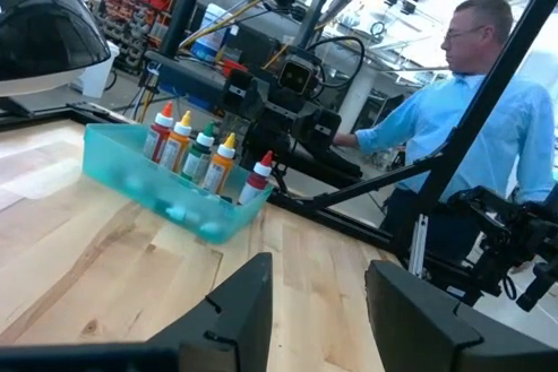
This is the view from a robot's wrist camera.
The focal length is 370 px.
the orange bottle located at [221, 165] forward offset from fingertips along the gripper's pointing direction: 37.9 centimeters.
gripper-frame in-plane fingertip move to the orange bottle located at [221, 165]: 10.3 centimeters left / 5.8 centimeters down.
